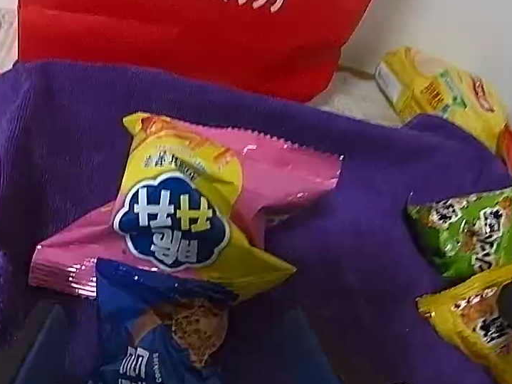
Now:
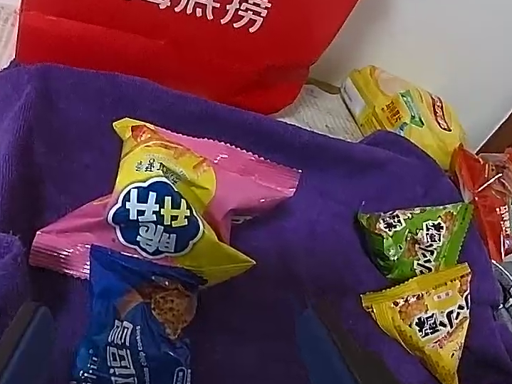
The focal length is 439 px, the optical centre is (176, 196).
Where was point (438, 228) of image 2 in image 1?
[497, 216]
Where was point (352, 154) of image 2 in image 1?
[395, 140]
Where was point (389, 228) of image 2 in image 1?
[444, 220]
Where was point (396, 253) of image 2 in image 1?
[453, 248]
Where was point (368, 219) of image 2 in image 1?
[419, 212]
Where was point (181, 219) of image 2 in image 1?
[203, 222]
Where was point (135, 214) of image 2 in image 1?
[146, 218]
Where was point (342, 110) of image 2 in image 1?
[378, 97]
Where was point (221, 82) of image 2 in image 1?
[245, 70]
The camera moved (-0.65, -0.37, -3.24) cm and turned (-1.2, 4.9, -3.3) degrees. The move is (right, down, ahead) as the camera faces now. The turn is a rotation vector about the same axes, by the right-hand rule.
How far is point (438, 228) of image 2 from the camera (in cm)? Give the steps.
Match in image 1: (497, 216)
Lens distortion: too large to triangulate
Estimated depth ~ 24.8 cm
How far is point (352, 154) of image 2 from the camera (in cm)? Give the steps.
Match in image 1: (395, 140)
Lens distortion: too large to triangulate
Estimated depth ~ 31.3 cm
